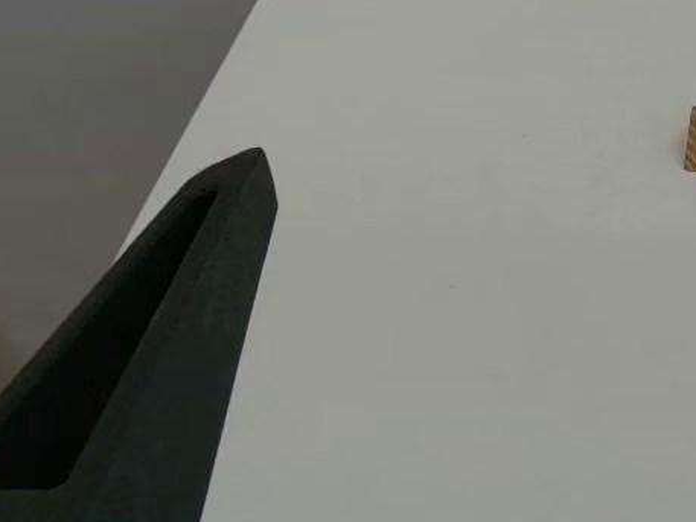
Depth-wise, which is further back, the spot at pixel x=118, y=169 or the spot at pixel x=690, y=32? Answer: the spot at pixel x=118, y=169
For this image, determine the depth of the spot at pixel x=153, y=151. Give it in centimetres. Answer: 95.6 cm
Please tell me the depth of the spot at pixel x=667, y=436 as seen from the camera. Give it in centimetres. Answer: 37.6 cm
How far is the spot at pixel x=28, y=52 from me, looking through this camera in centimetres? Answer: 90.5 cm
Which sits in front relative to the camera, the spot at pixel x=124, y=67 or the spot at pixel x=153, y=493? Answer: the spot at pixel x=153, y=493
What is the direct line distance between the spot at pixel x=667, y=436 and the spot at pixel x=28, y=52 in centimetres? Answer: 70.0 cm
